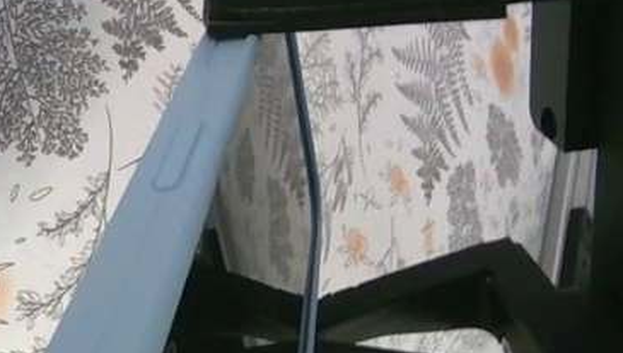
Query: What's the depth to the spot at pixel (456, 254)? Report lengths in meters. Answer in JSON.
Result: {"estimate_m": 0.205}
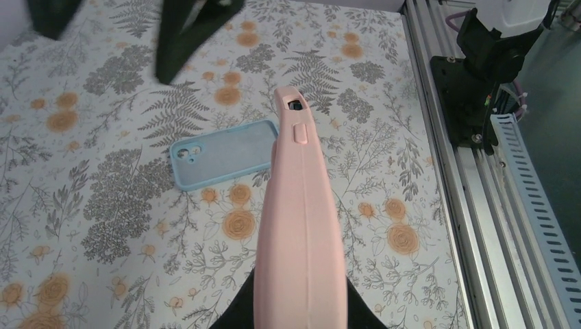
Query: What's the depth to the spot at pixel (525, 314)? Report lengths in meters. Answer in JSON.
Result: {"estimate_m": 0.328}
